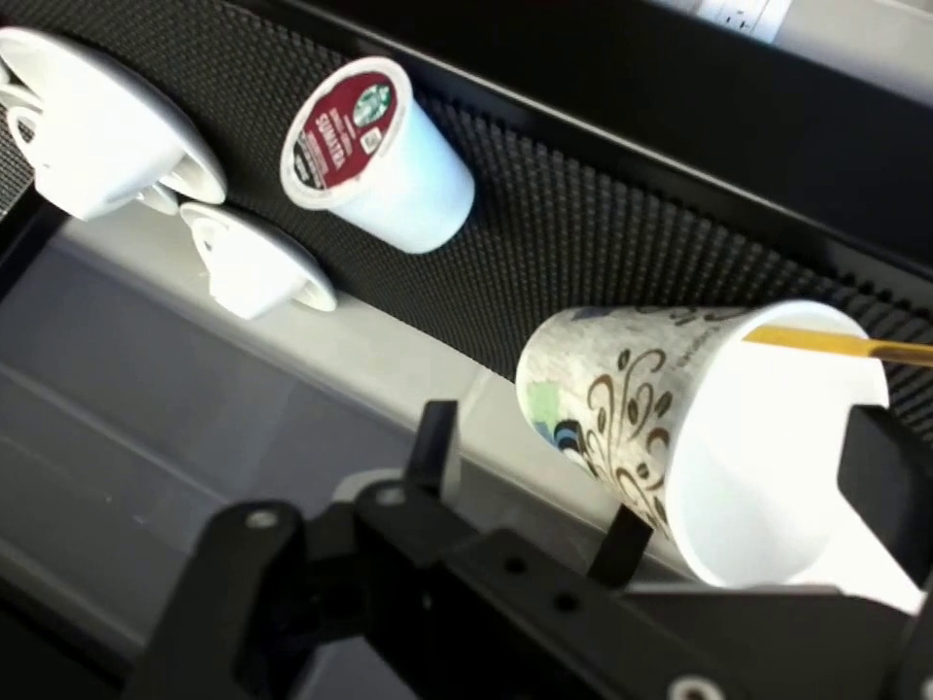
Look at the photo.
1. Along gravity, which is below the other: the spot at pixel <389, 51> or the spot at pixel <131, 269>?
spot at pixel <389, 51>
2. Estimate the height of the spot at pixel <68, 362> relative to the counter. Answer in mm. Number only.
138
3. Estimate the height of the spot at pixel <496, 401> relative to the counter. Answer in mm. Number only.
16
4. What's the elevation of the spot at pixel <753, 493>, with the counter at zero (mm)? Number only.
53
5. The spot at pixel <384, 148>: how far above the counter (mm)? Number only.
31
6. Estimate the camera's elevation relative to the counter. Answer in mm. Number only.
115
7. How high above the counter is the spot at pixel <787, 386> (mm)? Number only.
20
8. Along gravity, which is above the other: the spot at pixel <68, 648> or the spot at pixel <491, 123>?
spot at pixel <68, 648>
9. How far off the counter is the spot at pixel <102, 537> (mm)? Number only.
229
